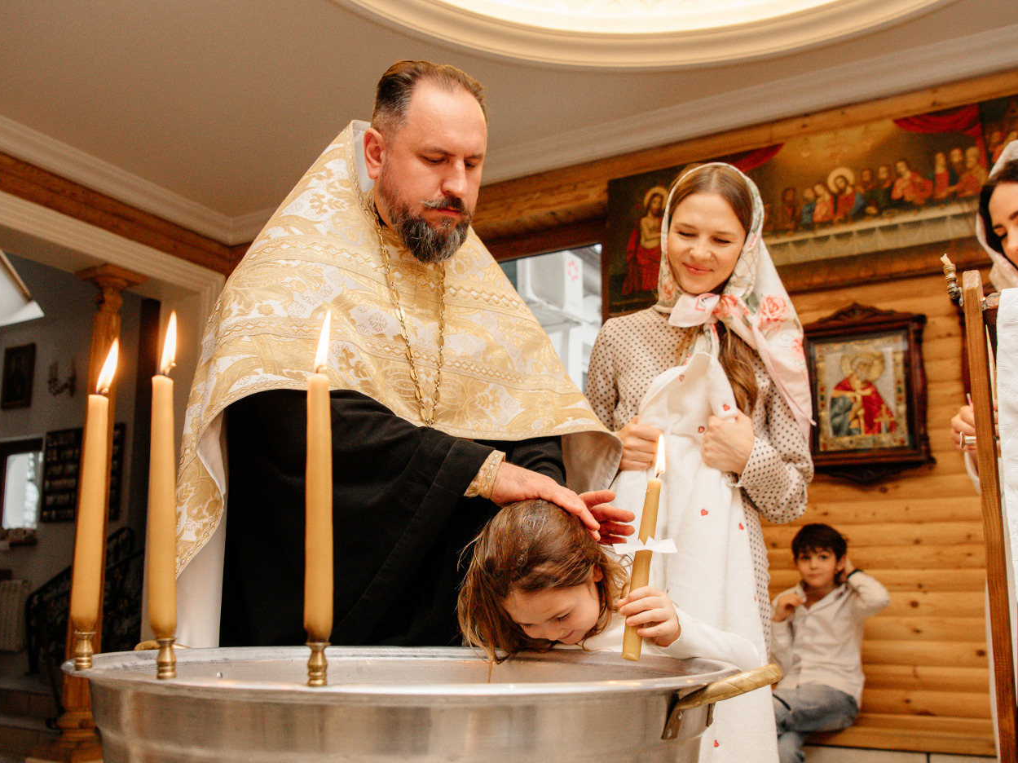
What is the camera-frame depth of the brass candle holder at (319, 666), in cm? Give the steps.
Edges: (317, 641), (317, 687)
Real size across the line of sight ≈ 3.2 cm
Size in pixels = 687 - 641 = 46 px
Focal length ≈ 880 px
Depth = focal length * real size / size in pixels = 880 * 3.2 / 46 = 61.2 cm
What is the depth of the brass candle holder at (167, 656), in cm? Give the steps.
Edges: (166, 637), (166, 679)
Real size across the line of sight ≈ 3.4 cm
Size in pixels = 679 - 637 = 42 px
Depth = focal length * real size / size in pixels = 880 * 3.4 / 42 = 71.2 cm
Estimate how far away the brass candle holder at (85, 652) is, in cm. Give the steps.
Edges: (84, 631), (82, 670)
Real size across the line of sight ≈ 3.3 cm
Size in pixels = sqrt((84 - 82)^2 + (670 - 631)^2) = 39 px
Depth = focal length * real size / size in pixels = 880 * 3.3 / 39 = 74.5 cm
